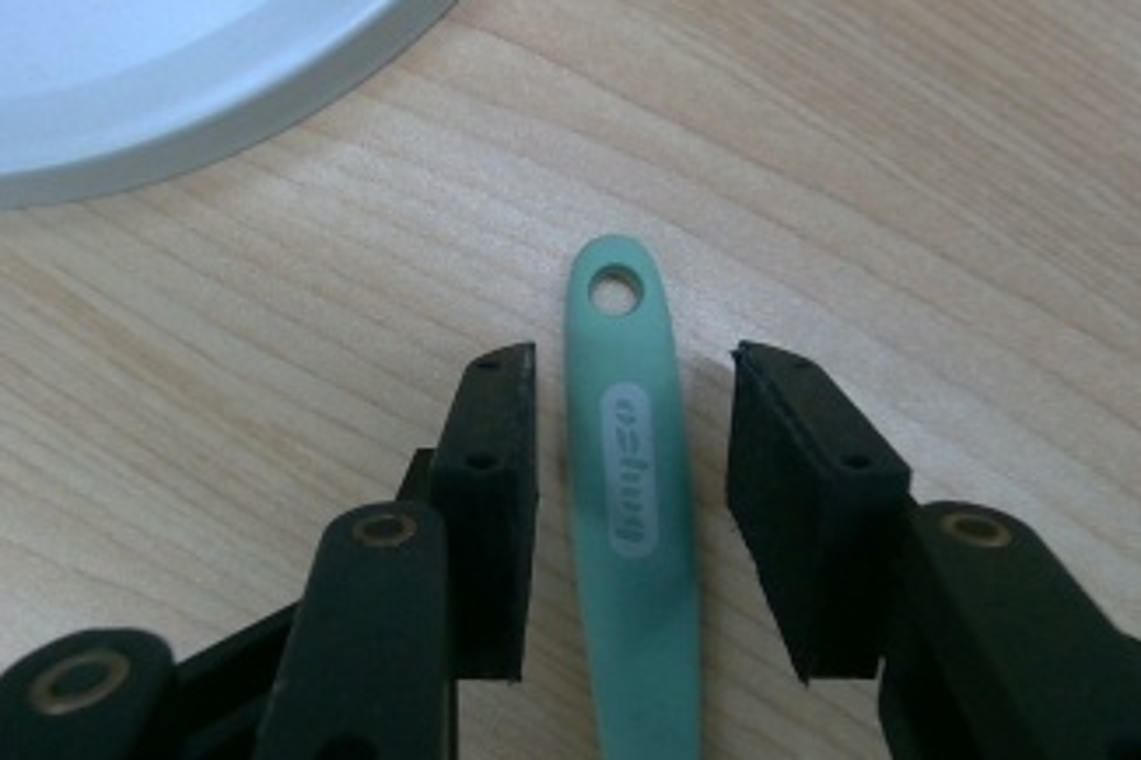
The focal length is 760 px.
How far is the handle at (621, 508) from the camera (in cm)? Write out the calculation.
Real size ≈ 1.7 cm
Endpoints: (572, 513), (691, 502)
Apparent size = √((691 - 572)² + (513 - 502)²) = 120 px
Depth = focal length × real size / apparent size = 760 × 1.7 / 120 = 10.8 cm
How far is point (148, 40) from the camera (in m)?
0.115
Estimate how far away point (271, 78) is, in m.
0.113
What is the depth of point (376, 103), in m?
0.123
